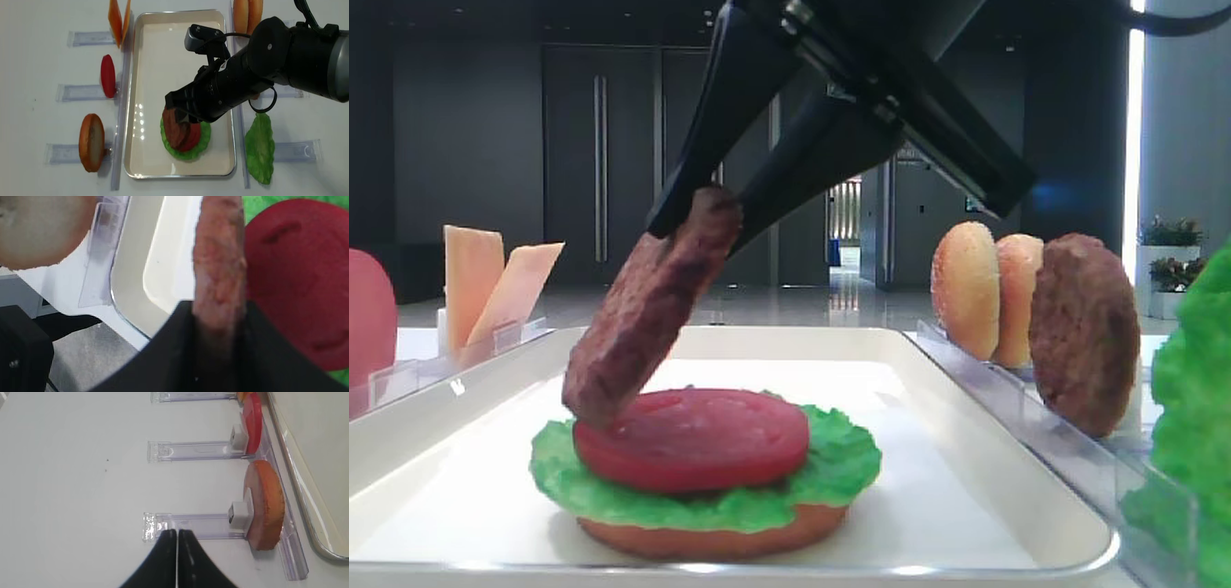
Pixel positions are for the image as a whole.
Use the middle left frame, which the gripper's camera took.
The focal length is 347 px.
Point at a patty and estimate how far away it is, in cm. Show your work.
Location: (220, 263)
Edges: (193, 310), (245, 310)
Size in the image = 245 - 193 = 52 px
True size ≈ 1.6 cm
Distance = focal length × true size / size in the image = 347 × 1.6 / 52 = 10.7 cm
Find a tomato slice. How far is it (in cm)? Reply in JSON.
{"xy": [316, 283], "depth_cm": 16.4}
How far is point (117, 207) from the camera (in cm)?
27.6
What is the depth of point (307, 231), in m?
0.16
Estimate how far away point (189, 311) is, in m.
0.11
